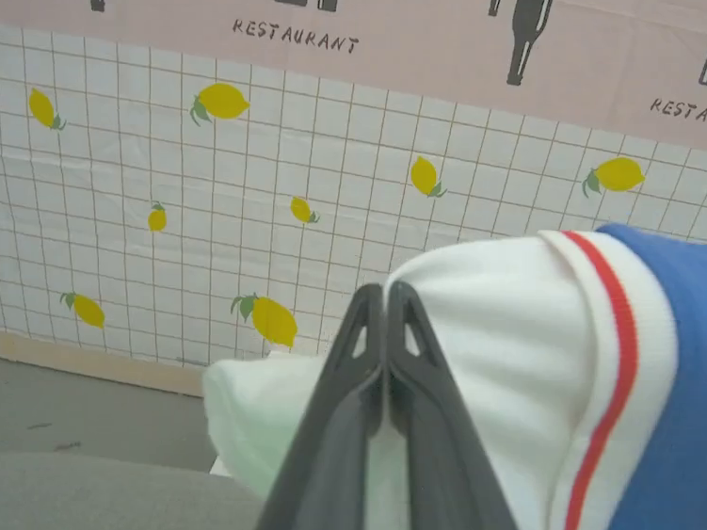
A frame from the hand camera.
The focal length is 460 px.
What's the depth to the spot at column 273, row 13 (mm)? 620 millimetres
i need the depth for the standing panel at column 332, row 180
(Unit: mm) 699 millimetres
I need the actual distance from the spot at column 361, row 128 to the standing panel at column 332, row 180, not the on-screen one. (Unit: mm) 88 millimetres
